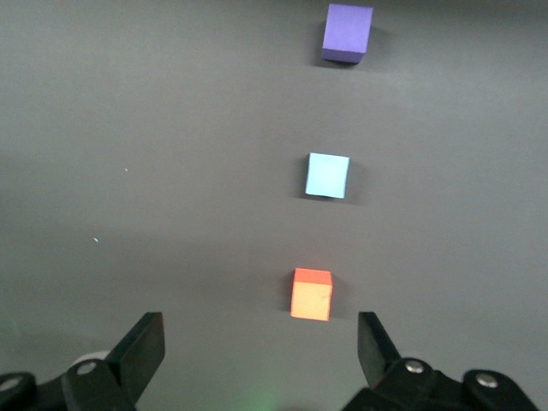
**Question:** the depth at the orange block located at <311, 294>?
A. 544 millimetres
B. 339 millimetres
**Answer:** A

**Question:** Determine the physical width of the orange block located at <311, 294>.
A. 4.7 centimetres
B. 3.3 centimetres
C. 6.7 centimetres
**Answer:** C

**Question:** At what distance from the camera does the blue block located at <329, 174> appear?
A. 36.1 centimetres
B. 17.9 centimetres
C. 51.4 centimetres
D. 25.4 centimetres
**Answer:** C

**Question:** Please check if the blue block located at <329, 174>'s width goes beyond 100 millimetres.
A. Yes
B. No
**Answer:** B

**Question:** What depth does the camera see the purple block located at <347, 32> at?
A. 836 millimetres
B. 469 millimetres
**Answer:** B

